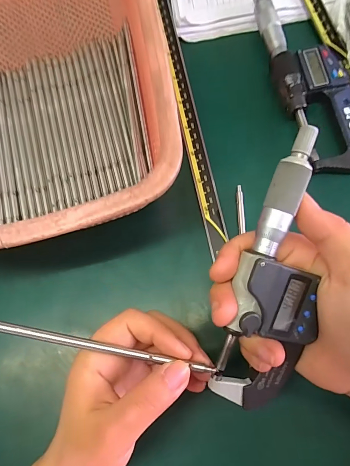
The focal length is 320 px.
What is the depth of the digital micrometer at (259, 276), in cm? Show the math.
Edges: (315, 126), (248, 409)
True span ≈ 16.1 cm
Span in pixels = sqrt((315 - 248)^2 + (409 - 126)^2) = 291 px
Depth = focal length * true span / span in pixels = 320 * 16.1 / 291 = 17.7 cm
